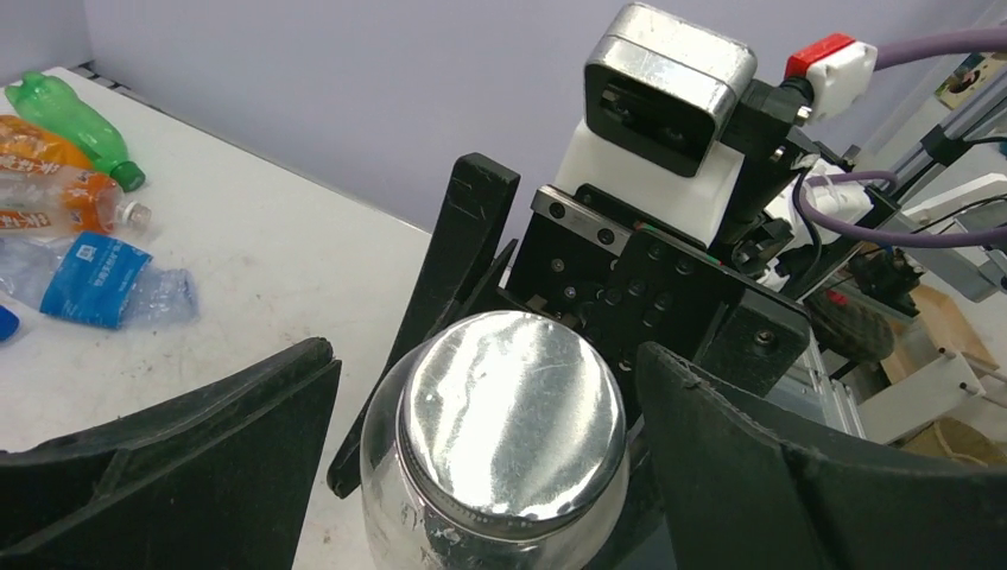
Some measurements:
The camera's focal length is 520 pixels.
Prompt: If the robot was trying to centre the green cap at 127,175, did its aim overshoot to the left?
Response: No.

Prompt: If you slide a card upward over the picture from the bottom, which of the silver lid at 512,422 or the green cap at 127,175 disappears later?
Response: The green cap.

Prompt: If a bug swapped left and right in a detector, which object would it wrongly call the right one, the silver lid or the green cap at 127,175?
Response: The green cap.

Prompt: If this photo were flipped upside down, would the silver lid appear above the green cap at 127,175?
Response: Yes.

Prompt: To stretch a string straight from the camera to one object, which needs the longer string, the green cap at 127,175 or the silver lid?
Response: The green cap.

